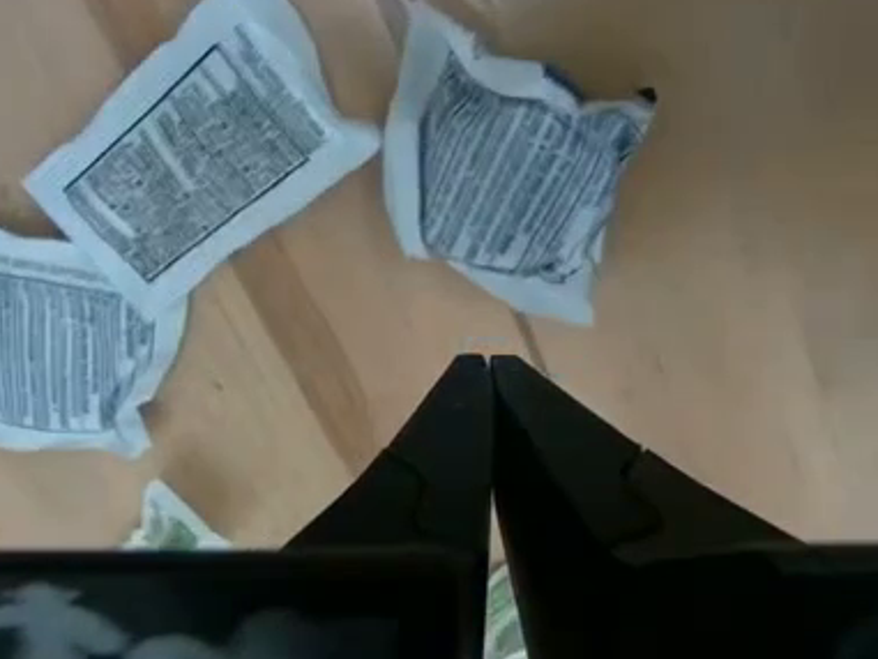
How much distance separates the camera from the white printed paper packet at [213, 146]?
12.3 centimetres or so.
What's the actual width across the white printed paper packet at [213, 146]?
3.2 centimetres or so.
